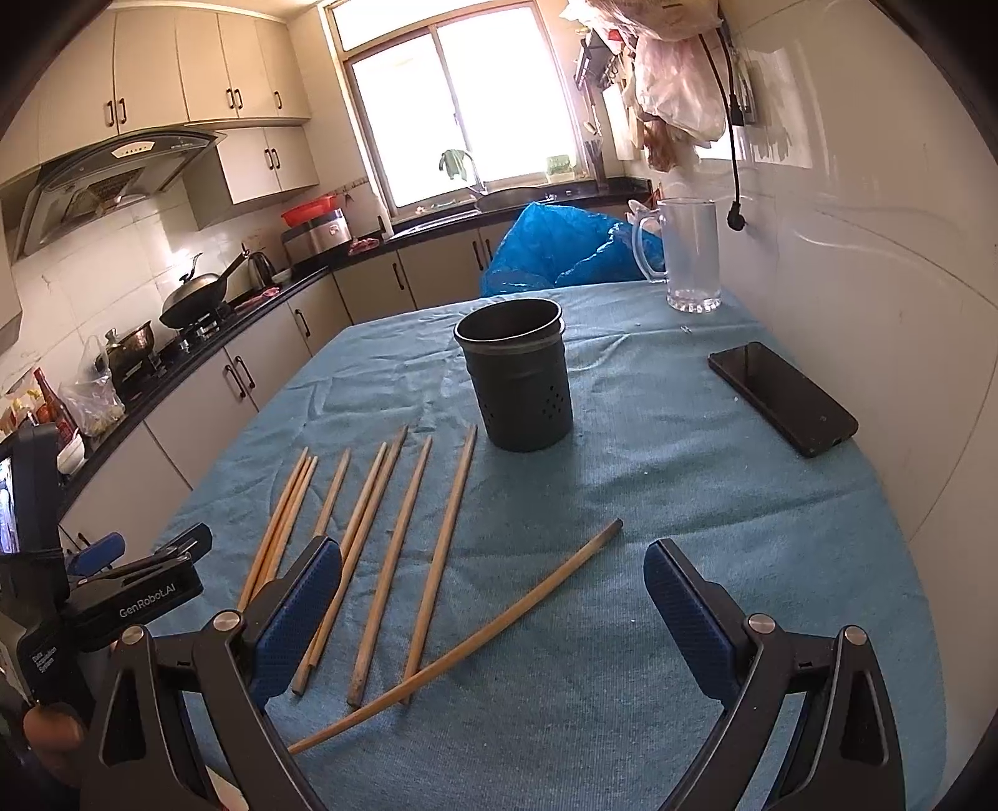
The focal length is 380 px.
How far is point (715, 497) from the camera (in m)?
0.222
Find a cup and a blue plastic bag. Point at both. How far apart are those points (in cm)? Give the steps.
Cup: at (518, 375), depth ≈ 26.2 cm
Blue plastic bag: at (561, 246), depth ≈ 80.2 cm
Offset in the image plane ≈ 41.5 cm
Depth offset = 80.2 − 26.2 = 54.0 cm
Distance = √(offset in the image plane² + depth offset²) = √(41.5² + 54.0²) = 68.1 cm
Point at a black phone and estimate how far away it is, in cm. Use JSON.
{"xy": [783, 395], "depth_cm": 26.6}
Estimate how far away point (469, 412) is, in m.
0.369
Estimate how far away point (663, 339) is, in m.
0.397
